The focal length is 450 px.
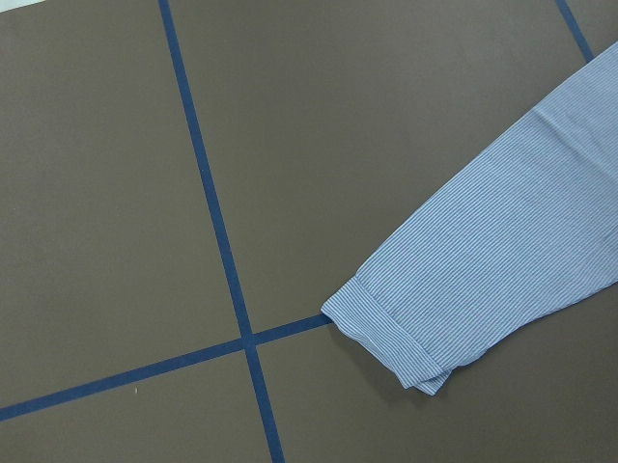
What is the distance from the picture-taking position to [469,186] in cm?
41.5

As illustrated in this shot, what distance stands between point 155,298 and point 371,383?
7.82 inches

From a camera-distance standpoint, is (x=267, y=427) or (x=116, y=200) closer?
(x=267, y=427)

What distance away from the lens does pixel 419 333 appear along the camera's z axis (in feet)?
1.241

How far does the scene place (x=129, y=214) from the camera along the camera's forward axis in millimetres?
411

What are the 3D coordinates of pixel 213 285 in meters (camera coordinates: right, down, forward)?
(-0.084, 0.045, 0.395)

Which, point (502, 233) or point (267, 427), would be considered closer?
point (267, 427)

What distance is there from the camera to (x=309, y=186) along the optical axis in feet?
1.369

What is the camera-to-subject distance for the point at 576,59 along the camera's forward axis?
0.450 meters

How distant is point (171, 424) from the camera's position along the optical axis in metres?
0.367

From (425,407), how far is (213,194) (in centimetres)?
26.1

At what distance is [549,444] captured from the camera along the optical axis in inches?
14.27

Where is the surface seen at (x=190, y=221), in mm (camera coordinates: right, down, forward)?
(-108, -12, 410)

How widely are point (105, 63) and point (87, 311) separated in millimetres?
247

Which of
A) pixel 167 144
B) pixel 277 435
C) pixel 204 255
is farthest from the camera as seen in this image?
pixel 167 144

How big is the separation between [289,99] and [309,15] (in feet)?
0.324

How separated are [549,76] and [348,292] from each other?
29.7 centimetres

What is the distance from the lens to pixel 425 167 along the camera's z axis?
0.422 meters

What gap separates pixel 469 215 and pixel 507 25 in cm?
21.2

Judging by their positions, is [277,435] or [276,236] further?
[276,236]

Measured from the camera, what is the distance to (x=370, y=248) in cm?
40.4

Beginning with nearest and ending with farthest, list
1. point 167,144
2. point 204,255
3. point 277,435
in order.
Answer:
point 277,435
point 204,255
point 167,144

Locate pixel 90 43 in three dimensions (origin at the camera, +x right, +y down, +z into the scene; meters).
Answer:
(-0.223, -0.194, 0.456)
